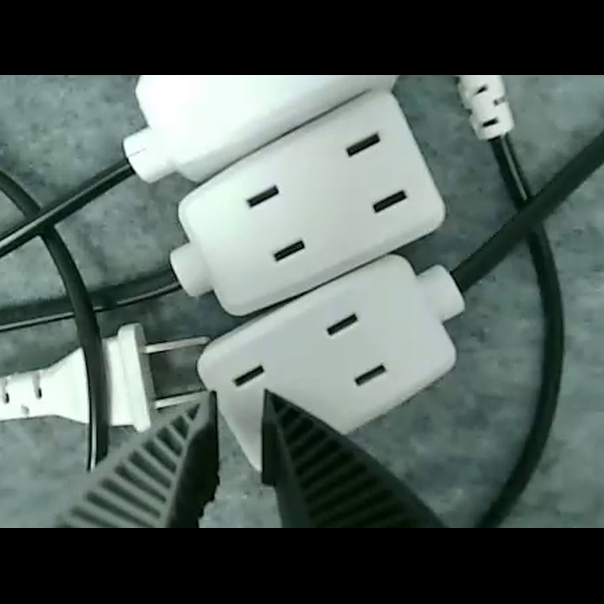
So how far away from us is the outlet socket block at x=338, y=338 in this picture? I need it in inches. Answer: 4.4 in
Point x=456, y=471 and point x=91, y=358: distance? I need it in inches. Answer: 3.0 in
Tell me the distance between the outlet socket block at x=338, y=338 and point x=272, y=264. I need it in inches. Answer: 0.7 in
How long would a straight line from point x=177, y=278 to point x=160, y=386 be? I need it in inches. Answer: 0.9 in
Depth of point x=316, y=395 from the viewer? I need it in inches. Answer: 4.4 in
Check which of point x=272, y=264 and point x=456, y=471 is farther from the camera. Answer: Point x=456, y=471
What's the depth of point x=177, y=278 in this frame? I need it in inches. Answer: 4.7 in
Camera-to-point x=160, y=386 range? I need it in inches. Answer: 4.9 in
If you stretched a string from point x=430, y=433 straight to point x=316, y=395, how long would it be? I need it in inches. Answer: 1.1 in
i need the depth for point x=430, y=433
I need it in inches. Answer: 5.0 in
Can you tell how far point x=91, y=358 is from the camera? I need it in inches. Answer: 4.4 in
